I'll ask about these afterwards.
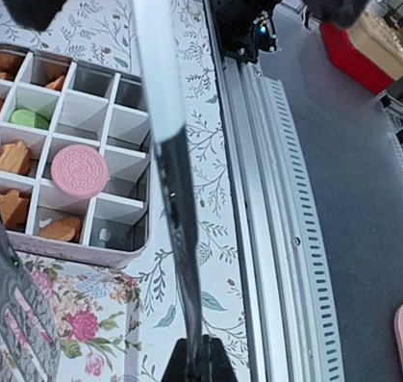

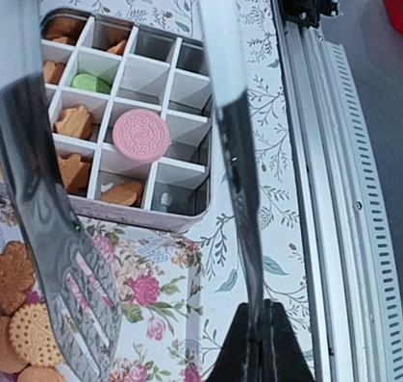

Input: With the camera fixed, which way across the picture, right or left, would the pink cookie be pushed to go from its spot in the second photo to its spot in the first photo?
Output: Left
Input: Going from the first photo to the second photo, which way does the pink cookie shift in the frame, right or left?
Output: Right
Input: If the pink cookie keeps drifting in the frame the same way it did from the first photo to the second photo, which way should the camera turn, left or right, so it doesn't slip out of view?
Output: Right
